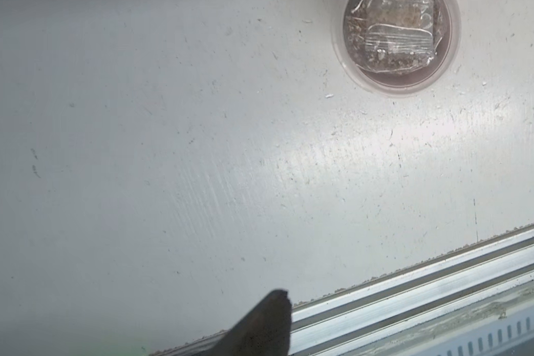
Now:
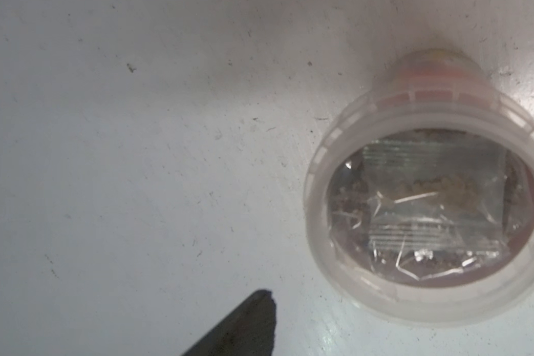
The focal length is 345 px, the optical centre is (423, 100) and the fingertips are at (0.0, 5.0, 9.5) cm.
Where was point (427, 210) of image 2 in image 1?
[394, 26]
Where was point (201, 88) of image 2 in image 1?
out of view
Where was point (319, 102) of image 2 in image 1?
[307, 10]
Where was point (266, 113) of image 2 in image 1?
[268, 16]
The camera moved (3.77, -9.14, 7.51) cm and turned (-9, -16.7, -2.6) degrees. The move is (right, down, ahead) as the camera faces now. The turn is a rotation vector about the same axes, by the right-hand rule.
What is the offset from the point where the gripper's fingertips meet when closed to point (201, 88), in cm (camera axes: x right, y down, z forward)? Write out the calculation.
In image 1: out of view, so can't triangulate
Depth by eye ≈ 14.1 cm
Right of the camera ≈ -9.2 cm
Down from the camera ≈ -0.4 cm
Offset = (right, down, depth) - fingertips = (-9.2, -0.4, 14.1) - (0.0, 5.0, 9.5) = (-9.2, -5.4, 4.6) cm
Between the fingers? no
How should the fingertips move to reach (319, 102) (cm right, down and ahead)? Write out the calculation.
In image 1: (307, 10)
Lens distortion: small
With the camera's turn undone = (307, 10) rotated by (9, 16.7, 2.6) degrees = (414, -48)
Disparity in y = -48 - 102 = -150 px
Pixels from centre = -48 - 100 = -148 px
Depth = (focal length * move down - pixels from centre * move ahead) / disparity = (345 * (-9.14) - (-148) * 7.51) / (-150) = (-3153.3 - (-1111.48)) / (-150) = -2041.82 / (-150) = 13.6 cm
Right of the camera = (x - centre x) * depth / focal length = (319 - 423) * 13.6 / 345 = -4.1 cm
Down from the camera = (y - centre y) * depth / focal length = (102 - 100) * 13.6 / 345 = 0.1 cm
Offset = (right, down, depth) - fingertips = (-4.1, 0.1, 13.6) - (0.0, 5.0, 9.5) = (-4.1, -4.9, 4.1) cm
Between the fingers? no
